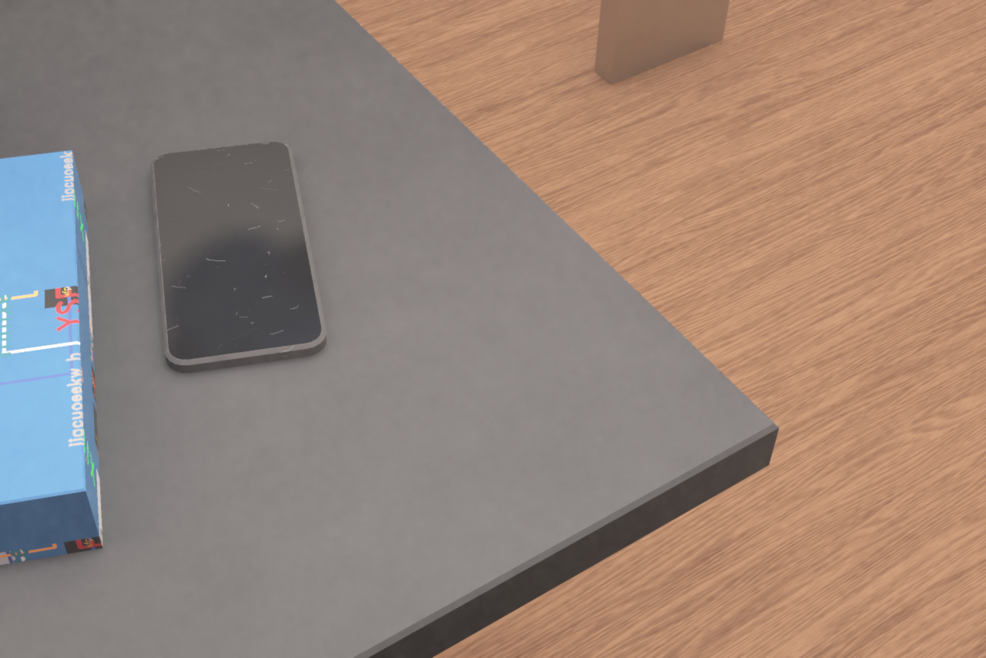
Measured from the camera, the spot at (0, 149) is 0.709 m away.
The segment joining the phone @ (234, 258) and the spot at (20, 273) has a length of 0.098 m.
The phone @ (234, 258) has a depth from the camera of 0.646 m.
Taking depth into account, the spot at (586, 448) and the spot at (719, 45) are 1.642 m apart.
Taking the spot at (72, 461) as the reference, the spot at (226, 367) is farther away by 0.083 m.
